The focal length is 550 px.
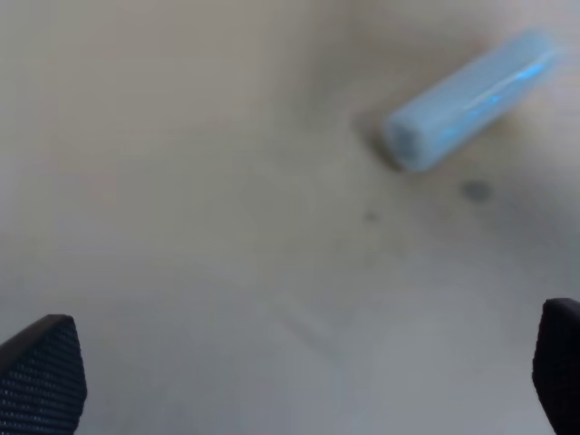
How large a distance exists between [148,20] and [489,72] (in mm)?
252

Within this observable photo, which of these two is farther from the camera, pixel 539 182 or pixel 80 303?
pixel 539 182

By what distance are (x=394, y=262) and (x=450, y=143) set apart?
0.095 meters

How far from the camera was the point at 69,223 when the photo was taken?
34.8 centimetres

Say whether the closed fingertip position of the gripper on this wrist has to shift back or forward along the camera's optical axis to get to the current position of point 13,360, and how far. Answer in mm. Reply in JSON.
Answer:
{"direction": "back", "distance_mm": 25}

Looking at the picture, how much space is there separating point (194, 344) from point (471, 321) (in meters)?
0.198

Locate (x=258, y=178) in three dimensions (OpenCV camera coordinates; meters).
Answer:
(-0.024, -0.029, 0.389)

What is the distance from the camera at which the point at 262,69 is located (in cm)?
41.2

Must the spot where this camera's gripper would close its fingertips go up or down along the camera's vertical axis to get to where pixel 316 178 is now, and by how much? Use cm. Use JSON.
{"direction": "up", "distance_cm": 5.7}

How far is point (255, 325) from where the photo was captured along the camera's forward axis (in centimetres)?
36.1

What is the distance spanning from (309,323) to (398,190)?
0.400 feet

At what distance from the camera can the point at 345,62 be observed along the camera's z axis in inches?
17.02

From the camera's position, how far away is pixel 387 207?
1.341 feet

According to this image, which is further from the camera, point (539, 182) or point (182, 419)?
point (539, 182)

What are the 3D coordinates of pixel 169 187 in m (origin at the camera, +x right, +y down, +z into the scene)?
(-0.083, -0.021, 0.370)

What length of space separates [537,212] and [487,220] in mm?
47

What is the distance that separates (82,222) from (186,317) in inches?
3.48

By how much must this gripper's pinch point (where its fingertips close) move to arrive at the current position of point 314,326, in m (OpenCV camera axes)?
(0.011, 0.045, 0.252)

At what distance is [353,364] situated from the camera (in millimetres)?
371

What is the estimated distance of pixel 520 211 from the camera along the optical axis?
43.7cm

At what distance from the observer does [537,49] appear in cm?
42.5

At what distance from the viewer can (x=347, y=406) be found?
36.3 centimetres

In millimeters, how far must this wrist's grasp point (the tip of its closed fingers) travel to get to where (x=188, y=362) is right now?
243

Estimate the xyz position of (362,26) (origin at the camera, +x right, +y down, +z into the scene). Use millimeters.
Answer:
(56, -154, 445)
